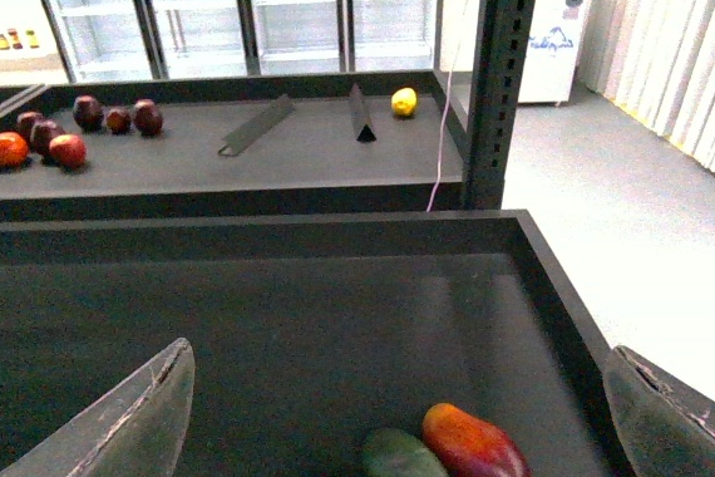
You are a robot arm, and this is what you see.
Q: With 0.42 metres more along my pointing direction, would I still be short of the mango at (400, 465)? Return a boolean.
A: False
Q: On which side, left or right, of the fingers is the mango at (400, 465)?
A: Right.
